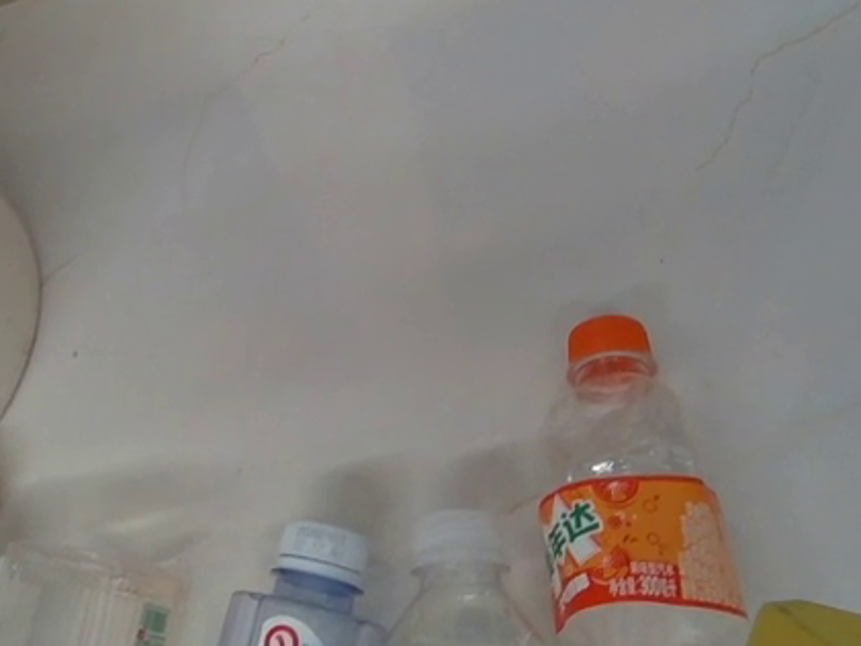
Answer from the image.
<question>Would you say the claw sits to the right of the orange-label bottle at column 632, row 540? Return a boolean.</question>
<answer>false</answer>
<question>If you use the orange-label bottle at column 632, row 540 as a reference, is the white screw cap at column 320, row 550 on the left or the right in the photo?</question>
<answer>left</answer>
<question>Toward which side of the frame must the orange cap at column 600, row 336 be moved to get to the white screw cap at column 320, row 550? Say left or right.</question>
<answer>left</answer>
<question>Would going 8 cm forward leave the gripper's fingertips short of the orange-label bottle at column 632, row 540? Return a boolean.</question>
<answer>true</answer>
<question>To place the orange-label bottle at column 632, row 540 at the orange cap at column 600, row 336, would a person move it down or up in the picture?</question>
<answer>up</answer>
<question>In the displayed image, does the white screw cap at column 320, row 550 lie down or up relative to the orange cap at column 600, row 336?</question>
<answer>down</answer>
